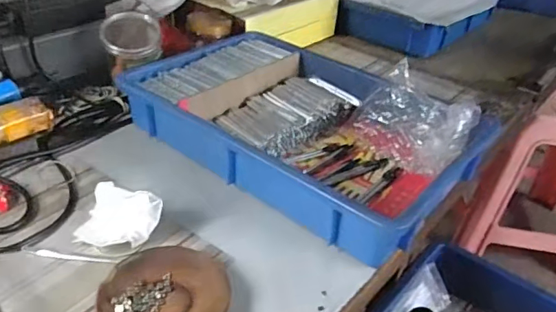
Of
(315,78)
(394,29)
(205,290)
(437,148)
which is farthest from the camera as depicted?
(394,29)

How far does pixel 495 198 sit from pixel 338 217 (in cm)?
104.2

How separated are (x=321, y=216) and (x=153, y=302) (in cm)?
18.6

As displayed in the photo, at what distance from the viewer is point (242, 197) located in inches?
22.13

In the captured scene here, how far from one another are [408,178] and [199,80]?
313 mm

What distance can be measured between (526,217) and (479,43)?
973mm

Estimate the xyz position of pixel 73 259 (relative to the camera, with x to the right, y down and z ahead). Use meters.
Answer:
(-0.204, 0.103, 0.473)

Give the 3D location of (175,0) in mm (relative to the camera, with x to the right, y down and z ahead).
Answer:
(-185, -279, 858)

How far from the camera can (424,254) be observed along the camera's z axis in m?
0.641

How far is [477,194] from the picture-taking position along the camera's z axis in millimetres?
1397

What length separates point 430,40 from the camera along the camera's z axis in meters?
0.971

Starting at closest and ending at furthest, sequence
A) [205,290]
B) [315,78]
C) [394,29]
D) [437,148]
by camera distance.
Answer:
1. [205,290]
2. [437,148]
3. [315,78]
4. [394,29]

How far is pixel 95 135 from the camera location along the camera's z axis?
0.671 metres

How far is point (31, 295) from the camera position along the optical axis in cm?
43.6

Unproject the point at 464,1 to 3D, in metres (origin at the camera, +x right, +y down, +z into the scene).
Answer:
(0.378, -0.315, 0.978)

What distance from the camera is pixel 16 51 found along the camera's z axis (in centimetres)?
64.3

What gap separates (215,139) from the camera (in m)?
0.560

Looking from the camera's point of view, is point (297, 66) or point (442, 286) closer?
point (442, 286)

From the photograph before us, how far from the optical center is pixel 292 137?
653 mm

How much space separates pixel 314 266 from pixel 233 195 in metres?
0.137

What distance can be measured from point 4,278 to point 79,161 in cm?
20.4

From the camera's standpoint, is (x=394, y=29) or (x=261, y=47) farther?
(x=394, y=29)
